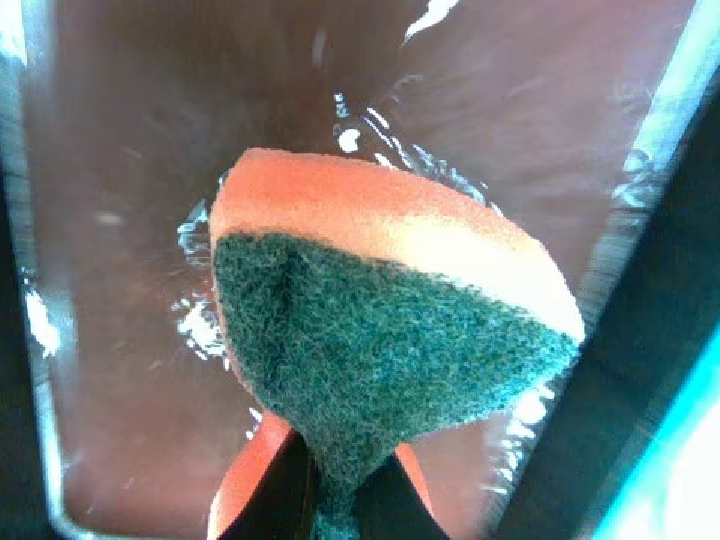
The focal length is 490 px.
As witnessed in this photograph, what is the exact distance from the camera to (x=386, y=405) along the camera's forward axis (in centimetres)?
7.1

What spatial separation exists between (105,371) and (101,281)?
1.38 inches

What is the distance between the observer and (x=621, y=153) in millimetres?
139

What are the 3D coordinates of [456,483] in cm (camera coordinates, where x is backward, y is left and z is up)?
(-19.4, -3.8, -8.5)

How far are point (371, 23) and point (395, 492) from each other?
0.107 metres

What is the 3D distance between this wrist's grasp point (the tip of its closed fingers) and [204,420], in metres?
0.096

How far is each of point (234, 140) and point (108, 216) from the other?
4.4cm

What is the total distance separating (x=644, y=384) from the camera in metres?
0.161

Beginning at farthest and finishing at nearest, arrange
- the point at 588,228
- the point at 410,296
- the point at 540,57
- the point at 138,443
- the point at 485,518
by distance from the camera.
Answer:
the point at 485,518
the point at 138,443
the point at 588,228
the point at 540,57
the point at 410,296

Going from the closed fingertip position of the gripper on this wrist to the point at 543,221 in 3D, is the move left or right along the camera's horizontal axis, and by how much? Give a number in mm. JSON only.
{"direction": "right", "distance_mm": 60}

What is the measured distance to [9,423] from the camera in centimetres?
14.7

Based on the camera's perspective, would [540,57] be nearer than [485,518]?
Yes

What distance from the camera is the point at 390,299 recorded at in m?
0.063

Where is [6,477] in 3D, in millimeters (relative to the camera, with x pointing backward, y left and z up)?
(-151, 115, -68)

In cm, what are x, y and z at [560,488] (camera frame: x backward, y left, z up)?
(-18.0, -7.3, -8.0)

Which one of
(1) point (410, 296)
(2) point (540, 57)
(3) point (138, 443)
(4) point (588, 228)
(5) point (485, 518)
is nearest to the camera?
(1) point (410, 296)

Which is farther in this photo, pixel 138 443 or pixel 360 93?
pixel 138 443

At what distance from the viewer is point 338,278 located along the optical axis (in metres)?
0.062

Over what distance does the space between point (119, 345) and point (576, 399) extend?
0.157 metres

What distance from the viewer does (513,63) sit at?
127 millimetres

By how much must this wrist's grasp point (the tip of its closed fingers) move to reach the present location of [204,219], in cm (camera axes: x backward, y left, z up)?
(-4.5, 4.0, 4.9)

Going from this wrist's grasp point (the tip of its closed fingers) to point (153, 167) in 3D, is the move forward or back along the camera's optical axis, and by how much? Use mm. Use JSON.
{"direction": "forward", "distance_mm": 38}

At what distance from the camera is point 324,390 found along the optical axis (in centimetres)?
7.2

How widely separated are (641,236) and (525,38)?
0.227ft

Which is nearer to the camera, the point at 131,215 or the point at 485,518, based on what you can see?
the point at 131,215

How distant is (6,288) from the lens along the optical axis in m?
0.137

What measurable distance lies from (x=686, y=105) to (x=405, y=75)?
7.6 centimetres
